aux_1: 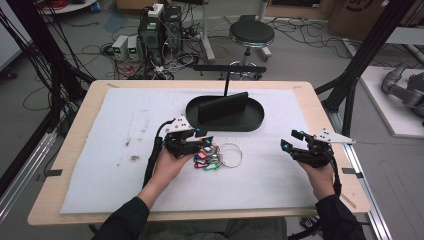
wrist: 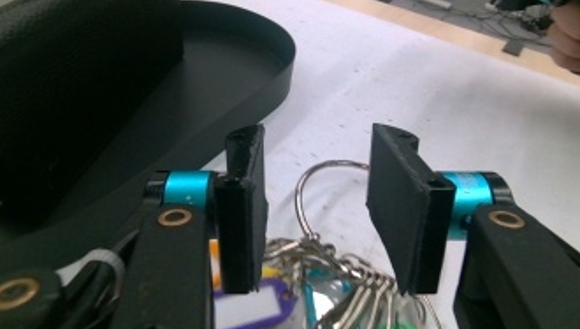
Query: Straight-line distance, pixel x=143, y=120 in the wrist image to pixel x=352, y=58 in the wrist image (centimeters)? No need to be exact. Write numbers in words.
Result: Twenty-one centimetres.
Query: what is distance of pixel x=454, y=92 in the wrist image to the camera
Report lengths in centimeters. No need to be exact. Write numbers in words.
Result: Thirty-four centimetres.
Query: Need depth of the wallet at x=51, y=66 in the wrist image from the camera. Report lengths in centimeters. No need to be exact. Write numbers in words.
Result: Seventeen centimetres.
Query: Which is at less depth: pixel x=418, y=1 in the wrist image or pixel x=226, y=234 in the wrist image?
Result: Pixel x=226, y=234 in the wrist image.
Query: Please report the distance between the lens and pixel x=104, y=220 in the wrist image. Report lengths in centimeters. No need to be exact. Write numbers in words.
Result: Eighteen centimetres.
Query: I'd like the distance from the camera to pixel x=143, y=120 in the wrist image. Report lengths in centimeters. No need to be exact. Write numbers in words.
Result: Twenty-six centimetres.
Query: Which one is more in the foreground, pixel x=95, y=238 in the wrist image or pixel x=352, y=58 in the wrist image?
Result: Pixel x=95, y=238 in the wrist image.
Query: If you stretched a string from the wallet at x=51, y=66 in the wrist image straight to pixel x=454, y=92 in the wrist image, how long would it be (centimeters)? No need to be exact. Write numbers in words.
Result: Thirty-one centimetres.
